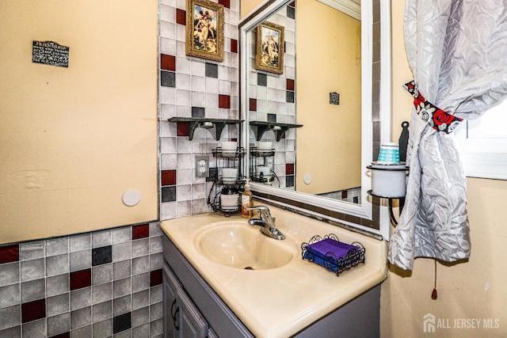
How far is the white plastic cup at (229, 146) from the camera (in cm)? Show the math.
Opposite edges: (220, 146), (237, 146)
Real size ≈ 10.2 cm
Size in pixels = 237 − 220 = 17 px
Focal length ≈ 250 px
Depth = focal length × real size ÷ size in pixels = 250 × 10.2 ÷ 17 = 150.0 cm
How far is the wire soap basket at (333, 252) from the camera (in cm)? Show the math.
Opposite edges: (302, 243), (363, 263)
Real size ≈ 22.2 cm
Size in pixels = √((363 − 302)² + (263 − 243)²) = 64 px
Depth = focal length × real size ÷ size in pixels = 250 × 22.2 ÷ 64 = 86.7 cm
